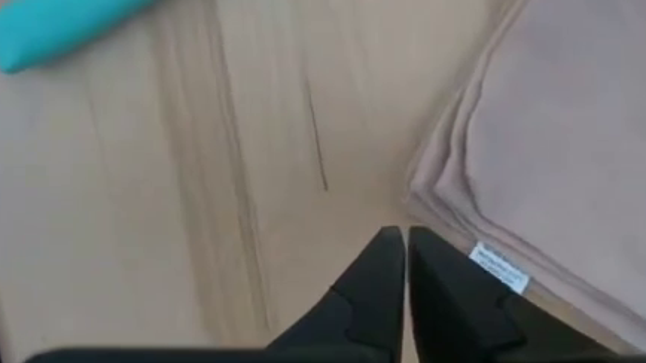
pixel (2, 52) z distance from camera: 15.2 centimeters
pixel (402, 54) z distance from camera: 16.9 centimeters
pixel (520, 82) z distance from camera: 17.0 centimeters
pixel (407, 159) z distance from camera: 17.3 centimeters
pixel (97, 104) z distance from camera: 16.9 centimeters
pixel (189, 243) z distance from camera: 17.6 centimeters
